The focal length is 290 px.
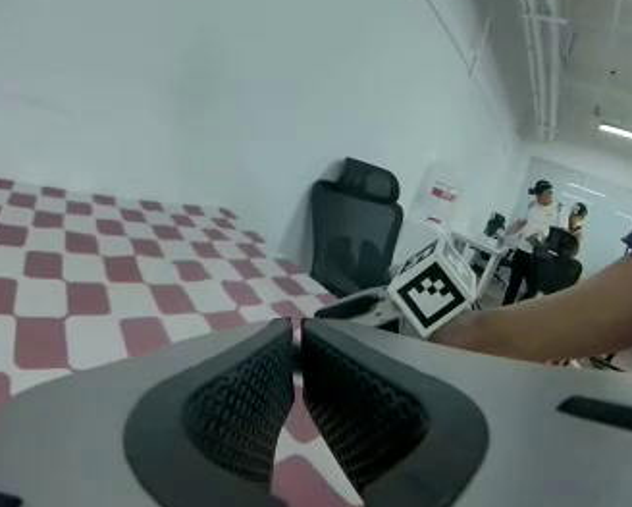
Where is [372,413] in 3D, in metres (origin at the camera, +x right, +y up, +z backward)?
(0.016, -0.047, -0.084)

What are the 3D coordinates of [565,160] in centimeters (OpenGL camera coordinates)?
(412.2, 124.1, -382.5)

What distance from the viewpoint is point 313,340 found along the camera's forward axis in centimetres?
10.5

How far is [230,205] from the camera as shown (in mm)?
1013

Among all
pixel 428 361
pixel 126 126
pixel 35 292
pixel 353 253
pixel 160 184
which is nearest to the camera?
pixel 428 361

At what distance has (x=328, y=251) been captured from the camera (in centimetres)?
127.9

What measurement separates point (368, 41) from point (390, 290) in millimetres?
1242

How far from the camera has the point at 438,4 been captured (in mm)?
1251

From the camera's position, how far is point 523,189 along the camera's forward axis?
434.9 centimetres

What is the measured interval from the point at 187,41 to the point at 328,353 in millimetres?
882

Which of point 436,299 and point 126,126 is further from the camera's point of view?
point 126,126

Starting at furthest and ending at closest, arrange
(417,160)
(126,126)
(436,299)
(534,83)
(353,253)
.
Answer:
(534,83) > (417,160) > (353,253) > (126,126) > (436,299)

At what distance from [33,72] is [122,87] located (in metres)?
0.23

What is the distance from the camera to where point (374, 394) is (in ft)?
0.27

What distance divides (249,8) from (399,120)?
1.07 m

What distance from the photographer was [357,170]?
130.6 cm

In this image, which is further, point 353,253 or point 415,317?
point 353,253

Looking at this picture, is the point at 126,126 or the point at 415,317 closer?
the point at 415,317

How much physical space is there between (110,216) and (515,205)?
5.48m

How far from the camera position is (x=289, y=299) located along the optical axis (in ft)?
2.07

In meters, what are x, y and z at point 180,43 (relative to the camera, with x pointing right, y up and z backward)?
(-0.380, 0.564, -0.609)

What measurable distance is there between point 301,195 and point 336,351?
1.19 metres

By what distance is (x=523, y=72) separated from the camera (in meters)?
2.88
